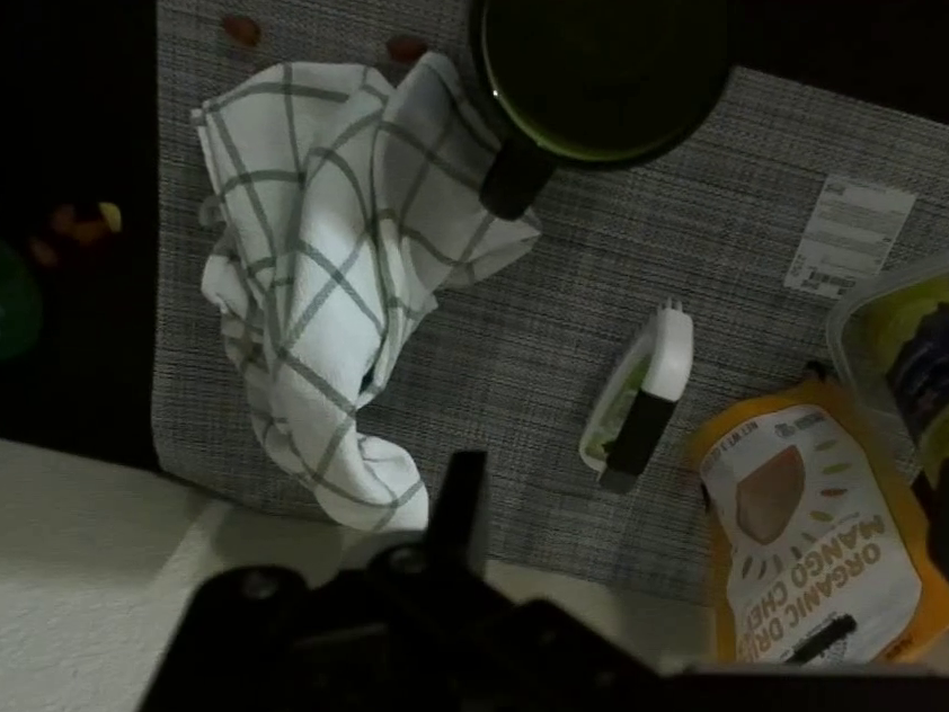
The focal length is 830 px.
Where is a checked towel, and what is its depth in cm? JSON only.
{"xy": [348, 159], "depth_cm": 34.6}
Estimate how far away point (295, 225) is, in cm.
34.4
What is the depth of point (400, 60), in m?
0.382
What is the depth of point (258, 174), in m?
0.360
